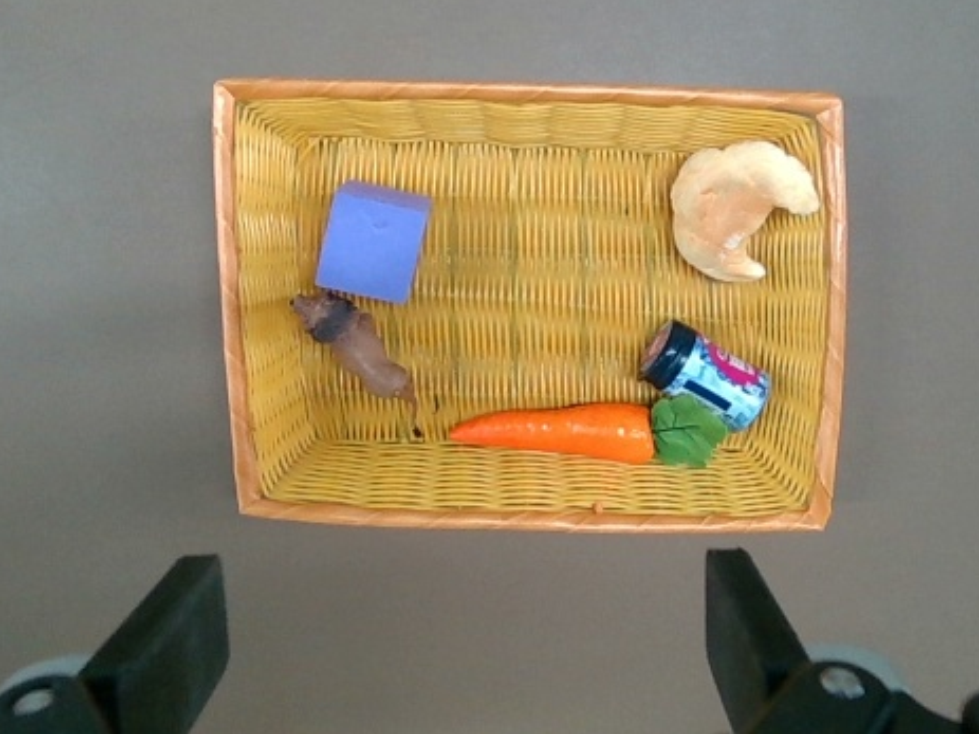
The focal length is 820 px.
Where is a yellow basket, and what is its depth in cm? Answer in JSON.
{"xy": [548, 278], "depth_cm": 57.7}
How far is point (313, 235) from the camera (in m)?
0.571
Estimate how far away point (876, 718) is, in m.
0.097
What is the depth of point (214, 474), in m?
0.600
